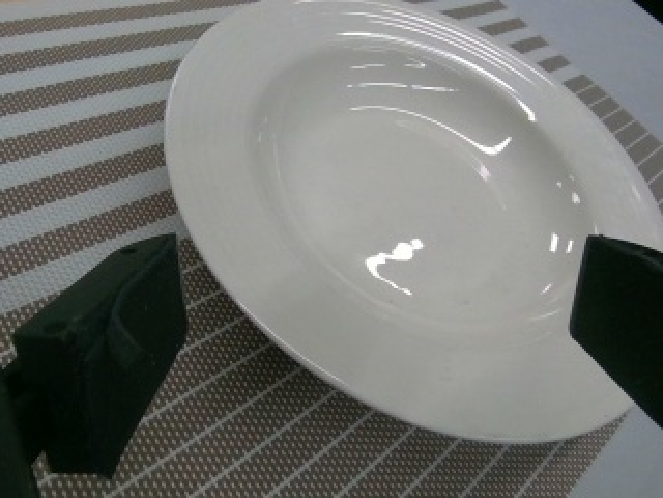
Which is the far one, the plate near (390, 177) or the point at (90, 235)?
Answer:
The plate near (390, 177).
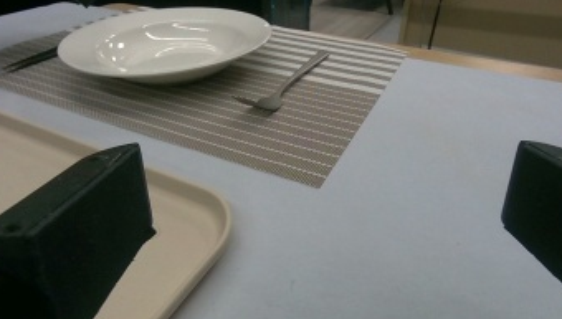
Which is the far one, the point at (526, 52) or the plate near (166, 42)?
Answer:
The point at (526, 52).
